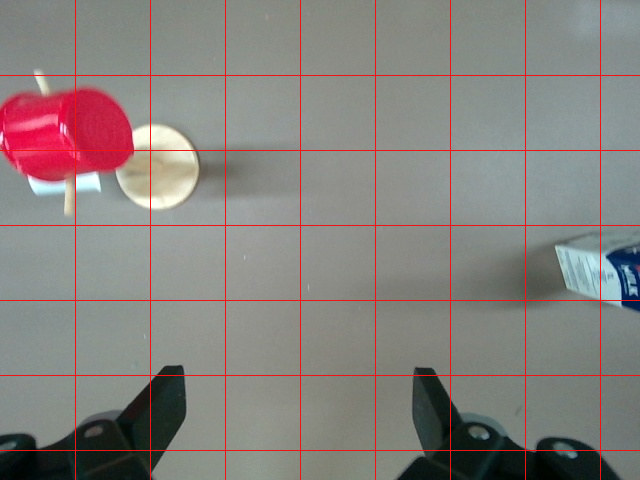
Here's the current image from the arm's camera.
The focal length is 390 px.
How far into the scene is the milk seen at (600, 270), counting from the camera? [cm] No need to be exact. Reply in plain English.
The picture puts the milk seen at (600, 270) at a depth of 51 cm.

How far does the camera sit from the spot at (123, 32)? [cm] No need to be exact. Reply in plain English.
The spot at (123, 32) sits 57 cm from the camera.

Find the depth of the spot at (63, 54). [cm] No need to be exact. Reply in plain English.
The spot at (63, 54) appears at a camera distance of 57 cm.

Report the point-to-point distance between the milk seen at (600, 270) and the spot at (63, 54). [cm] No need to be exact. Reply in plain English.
The estimated distance from the spot at (63, 54) to the milk seen at (600, 270) is 82 cm.

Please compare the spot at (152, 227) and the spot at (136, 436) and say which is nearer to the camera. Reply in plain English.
Measured from the camera, the closer of the spot at (152, 227) and the spot at (136, 436) is the spot at (136, 436).

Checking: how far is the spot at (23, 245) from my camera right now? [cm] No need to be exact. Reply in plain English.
As far as I can tell, the spot at (23, 245) is 60 cm from the camera.

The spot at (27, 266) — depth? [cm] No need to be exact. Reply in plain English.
Looking through the camera, the spot at (27, 266) is about 61 cm away.

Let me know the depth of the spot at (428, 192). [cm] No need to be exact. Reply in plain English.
From the lens, the spot at (428, 192) is about 59 cm away.

